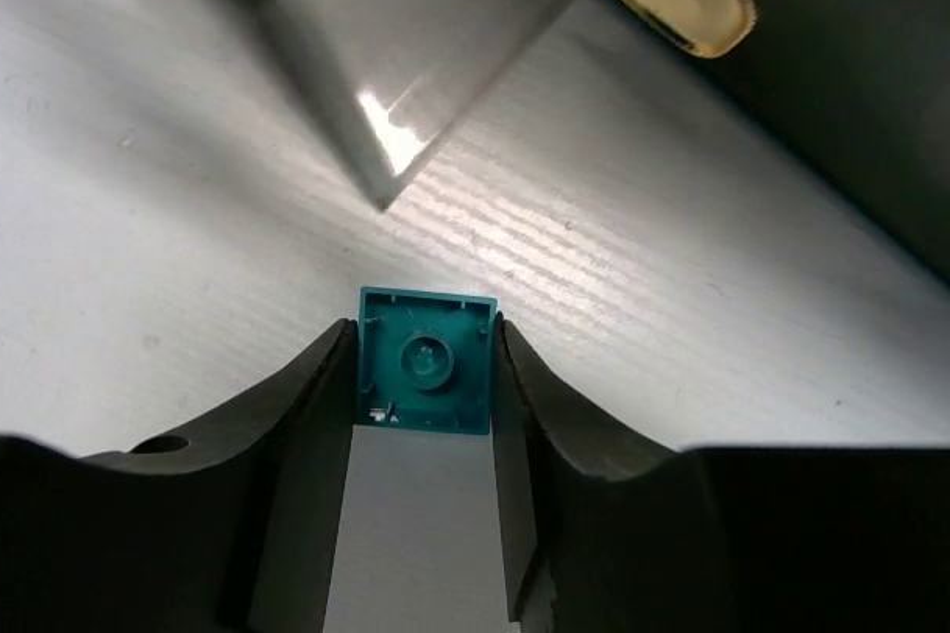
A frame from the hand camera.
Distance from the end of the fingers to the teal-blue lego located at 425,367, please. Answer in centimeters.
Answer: 1.0cm
